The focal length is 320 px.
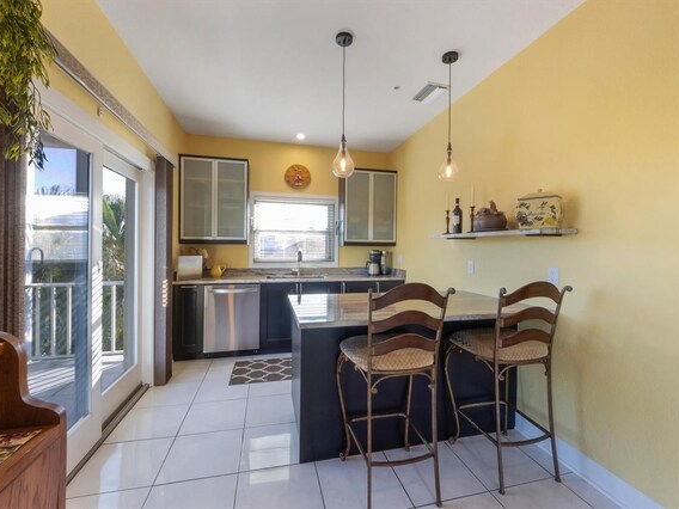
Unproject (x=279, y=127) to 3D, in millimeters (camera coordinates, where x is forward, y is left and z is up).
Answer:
(3791, 710, 1514)

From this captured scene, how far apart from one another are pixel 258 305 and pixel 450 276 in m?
2.22

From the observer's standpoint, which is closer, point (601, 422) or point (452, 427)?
point (601, 422)

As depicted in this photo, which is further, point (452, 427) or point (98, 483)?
point (452, 427)

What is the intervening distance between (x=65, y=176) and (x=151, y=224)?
1.12 m

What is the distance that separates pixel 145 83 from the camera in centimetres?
269

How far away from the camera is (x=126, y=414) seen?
2.50m

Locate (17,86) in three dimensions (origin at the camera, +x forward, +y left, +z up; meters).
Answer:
(0.84, 0.83, 0.43)

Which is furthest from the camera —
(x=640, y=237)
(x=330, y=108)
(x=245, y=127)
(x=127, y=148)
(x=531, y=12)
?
(x=245, y=127)

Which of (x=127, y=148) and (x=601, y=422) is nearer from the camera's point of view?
(x=601, y=422)

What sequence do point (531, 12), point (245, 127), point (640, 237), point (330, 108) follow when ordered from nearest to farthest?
point (640, 237), point (531, 12), point (330, 108), point (245, 127)

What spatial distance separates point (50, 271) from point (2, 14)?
1.47 metres

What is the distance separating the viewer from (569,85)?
1908mm

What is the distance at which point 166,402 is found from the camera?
8.88 feet

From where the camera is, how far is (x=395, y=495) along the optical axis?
169 centimetres

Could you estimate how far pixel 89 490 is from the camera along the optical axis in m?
1.74

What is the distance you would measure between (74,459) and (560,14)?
391 centimetres

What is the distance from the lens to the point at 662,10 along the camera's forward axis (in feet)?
4.75

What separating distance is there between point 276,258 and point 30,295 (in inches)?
114

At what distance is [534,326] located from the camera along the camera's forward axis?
6.98 ft

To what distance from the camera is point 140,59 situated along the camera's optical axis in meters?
2.46

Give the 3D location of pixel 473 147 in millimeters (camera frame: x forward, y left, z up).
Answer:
(2774, -1195, 947)

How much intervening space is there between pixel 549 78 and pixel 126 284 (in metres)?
3.55
